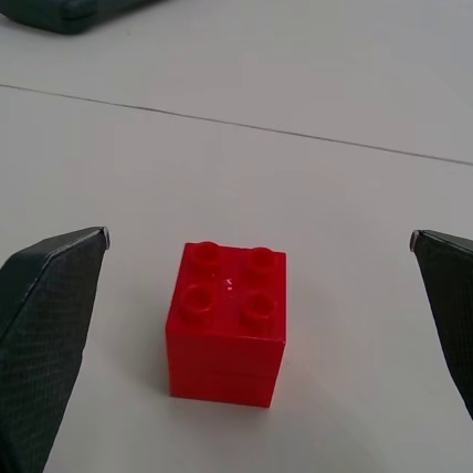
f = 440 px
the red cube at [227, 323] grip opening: 1.2 in.
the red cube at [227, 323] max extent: 1.8 in.
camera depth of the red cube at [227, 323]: 4.4 in.
